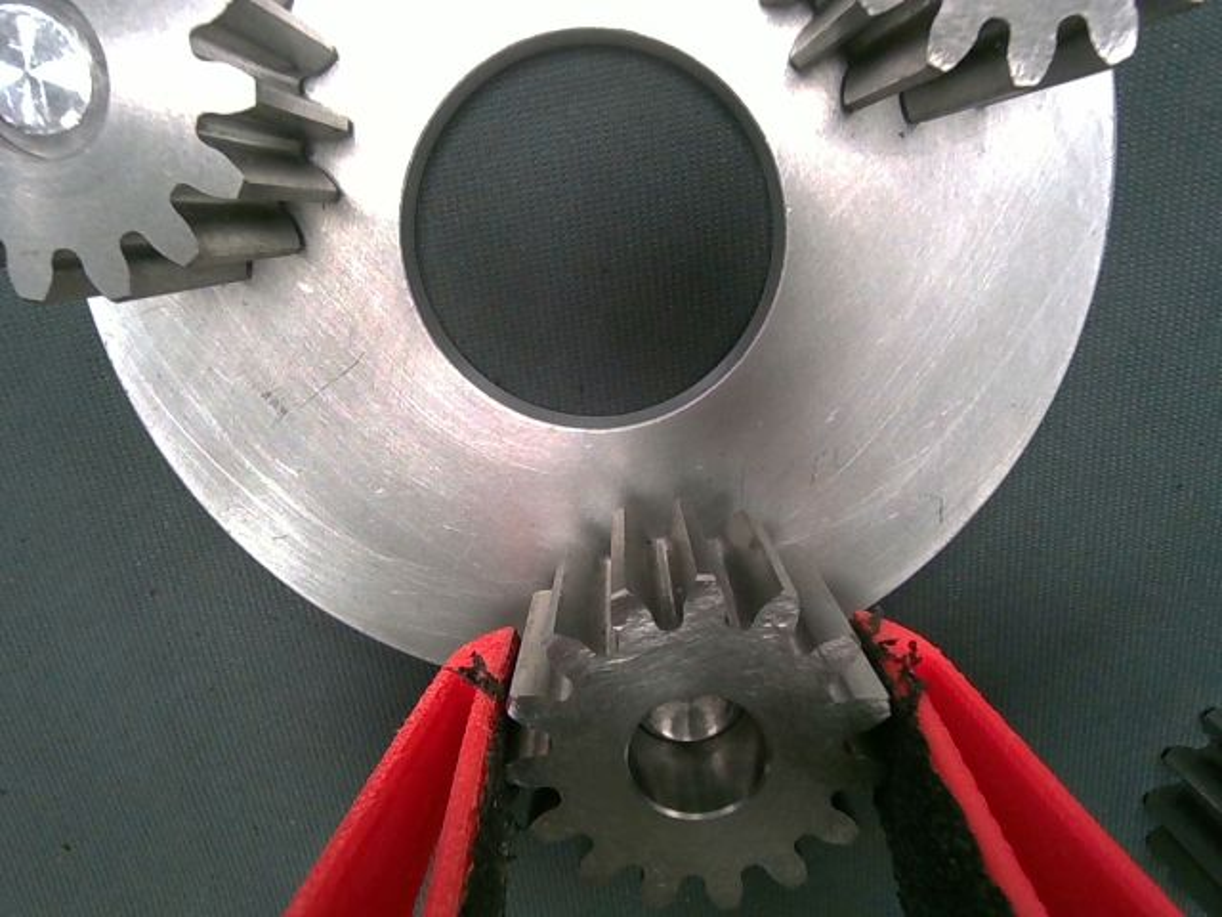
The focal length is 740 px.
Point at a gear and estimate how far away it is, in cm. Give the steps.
Location: (694, 726)
Edge pixels: (520, 662), (856, 751)
Size in pixels = √((856 - 520)² + (751 - 662)²) = 348 px
True size ≈ 3.7 cm
Distance from the camera = focal length × true size / size in pixels = 740 × 3.7 / 348 = 7.9 cm
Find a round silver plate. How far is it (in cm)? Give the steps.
Location: (413, 501)
Edge pixels: (100, 330), (1079, 330)
Size in pixels = 1079 - 100 = 979 px
True size ≈ 13.6 cm
Distance from the camera = focal length × true size / size in pixels = 740 × 13.6 / 979 = 10.3 cm
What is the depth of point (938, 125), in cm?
9.3
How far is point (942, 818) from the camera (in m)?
0.07
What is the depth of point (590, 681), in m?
0.07
